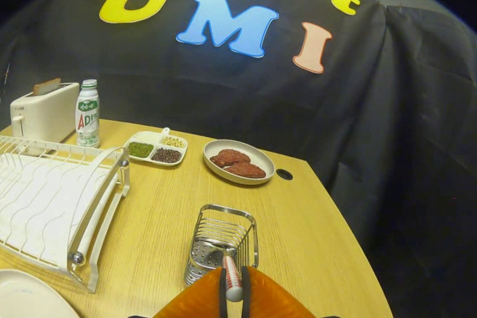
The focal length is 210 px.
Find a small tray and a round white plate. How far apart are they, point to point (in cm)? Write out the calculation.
Small tray: at (148, 137), depth ≈ 51.8 cm
Round white plate: at (216, 145), depth ≈ 58.0 cm
Gap in the image plane ≈ 18.5 cm
Depth gap = 58.0 − 51.8 = 6.2 cm
Distance = √(gap in the image plane² + depth gap²) = √(18.5² + 6.2²) = 19.5 cm
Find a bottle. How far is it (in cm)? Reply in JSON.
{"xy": [88, 94], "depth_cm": 31.9}
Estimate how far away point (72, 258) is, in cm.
14.5
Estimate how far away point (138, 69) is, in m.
0.59
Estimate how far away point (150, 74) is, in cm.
62.0
